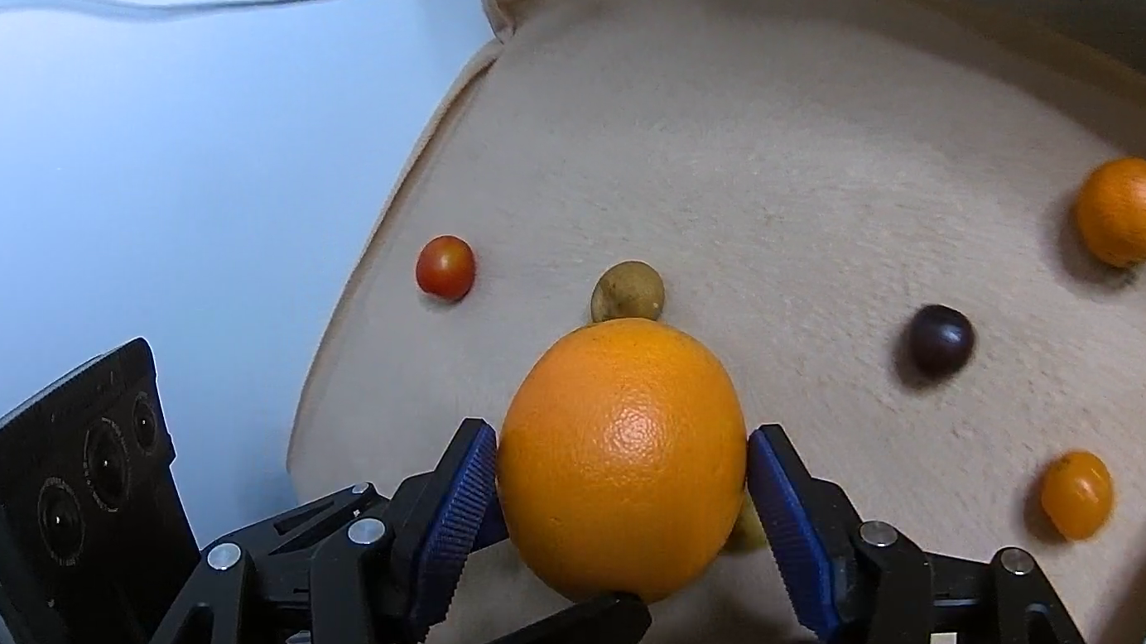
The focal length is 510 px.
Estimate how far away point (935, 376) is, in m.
0.131
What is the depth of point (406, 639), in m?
0.063
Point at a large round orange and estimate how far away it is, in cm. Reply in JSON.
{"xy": [623, 431], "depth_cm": 10.4}
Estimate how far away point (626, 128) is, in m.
0.225
